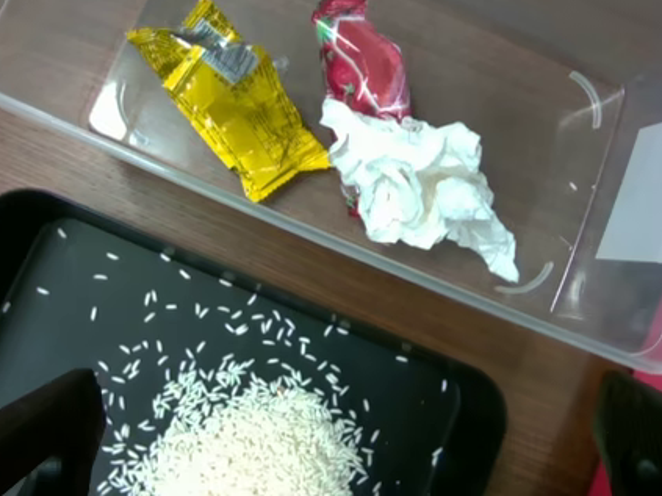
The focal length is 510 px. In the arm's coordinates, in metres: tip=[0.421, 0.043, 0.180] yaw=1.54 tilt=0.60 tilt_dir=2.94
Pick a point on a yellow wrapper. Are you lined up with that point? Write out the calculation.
Yellow wrapper: at (227, 97)
Spot straight below the gripper: (312, 322)
Gap right in the picture ≈ -0.044 m
Gap up in the picture ≈ 0.110 m
Picture right, in the arm's axes = (cos(yaw), sin(yaw)) = (cos(1.54), sin(1.54)) = (0.031, 1.000)
Picture up, in the arm's axes = (-sin(yaw), cos(yaw)) = (-1.000, 0.031)
Move = gap right × picture right + gap up × picture up = -0.044 × (0.031, 1.000) + 0.110 × (-1.000, 0.031) = (-0.111, -0.041) m
Goal = tip + move = (0.421, 0.043) + (-0.111, -0.041) = (0.310, 0.002) m
Distance to move = √((-0.111)² + (-0.041)²) = 0.118 m
Lined up (within 0.02 m)? 0.118 ≥ 0.02, so no
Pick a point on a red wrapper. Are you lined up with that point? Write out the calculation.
Red wrapper: at (360, 57)
Spot straight below the gripper: (312, 322)
Gap right in the picture ≈ 0.021 m
Gap up in the picture ≈ 0.137 m
Picture right, in the arm's axes = (cos(yaw), sin(yaw)) = (cos(1.54), sin(1.54)) = (0.031, 1.000)
Picture up, in the arm's axes = (-sin(yaw), cos(yaw)) = (-1.000, 0.031)
Move = gap right × picture right + gap up × picture up = 0.021 × (0.031, 1.000) + 0.137 × (-1.000, 0.031) = (-0.136, 0.025) m
Goal = tip + move = (0.421, 0.043) + (-0.136, 0.025) = (0.285, 0.068) m
Distance to move = √((-0.136)² + 0.025²) = 0.138 m
Lined up (within 0.02 m)? 0.138 ≥ 0.02, so no
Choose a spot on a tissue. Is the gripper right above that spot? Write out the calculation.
Tissue: at (424, 190)
Spot straight below the gripper: (312, 322)
Gap right in the picture ≈ 0.052 m
Gap up in the picture ≈ 0.068 m
Picture right, in the arm's axes = (cos(yaw), sin(yaw)) = (cos(1.54), sin(1.54)) = (0.031, 1.000)
Picture up, in the arm's axes = (-sin(yaw), cos(yaw)) = (-1.000, 0.031)
Move = gap right × picture right + gap up × picture up = 0.052 × (0.031, 1.000) + 0.068 × (-1.000, 0.031) = (-0.066, 0.054) m
Goal = tip + move = (0.421, 0.043) + (-0.066, 0.054) = (0.355, 0.097) m
Distance to move = √((-0.066)² + 0.054²) = 0.085 m
Lined up (within 0.02 m)? 0.085 ≥ 0.02, so no
